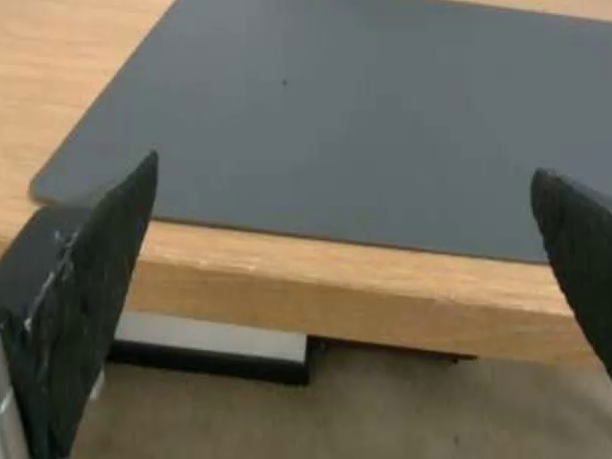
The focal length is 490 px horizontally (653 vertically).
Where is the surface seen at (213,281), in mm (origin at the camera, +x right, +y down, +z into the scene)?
(-42, 18, 222)

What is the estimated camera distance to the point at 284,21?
1.438ft

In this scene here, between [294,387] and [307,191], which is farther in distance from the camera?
[294,387]

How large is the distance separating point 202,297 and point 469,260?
12.8 cm

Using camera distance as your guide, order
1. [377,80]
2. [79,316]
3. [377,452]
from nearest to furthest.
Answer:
[79,316], [377,80], [377,452]

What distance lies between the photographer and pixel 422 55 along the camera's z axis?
0.409 metres

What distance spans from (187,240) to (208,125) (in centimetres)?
8.3

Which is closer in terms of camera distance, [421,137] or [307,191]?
[307,191]

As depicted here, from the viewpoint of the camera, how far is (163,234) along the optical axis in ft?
0.749

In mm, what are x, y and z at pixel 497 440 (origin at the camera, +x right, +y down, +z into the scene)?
(436, 357, 1118)

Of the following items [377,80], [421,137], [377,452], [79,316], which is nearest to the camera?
[79,316]

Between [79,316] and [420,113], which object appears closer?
[79,316]

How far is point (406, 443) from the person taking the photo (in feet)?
3.589

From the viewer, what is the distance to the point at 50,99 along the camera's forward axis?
0.298 meters

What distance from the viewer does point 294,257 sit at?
22.7 centimetres

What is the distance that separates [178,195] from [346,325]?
96 mm

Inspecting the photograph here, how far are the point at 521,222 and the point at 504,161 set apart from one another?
50mm

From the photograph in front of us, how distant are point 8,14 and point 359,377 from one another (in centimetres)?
97.9

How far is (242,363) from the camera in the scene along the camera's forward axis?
1.155 meters

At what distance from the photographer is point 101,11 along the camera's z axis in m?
0.422

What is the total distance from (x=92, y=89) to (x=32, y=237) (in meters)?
0.251

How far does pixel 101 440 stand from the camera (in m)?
1.036

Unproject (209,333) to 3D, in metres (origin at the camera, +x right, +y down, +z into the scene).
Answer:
(-0.222, 0.179, 1.135)
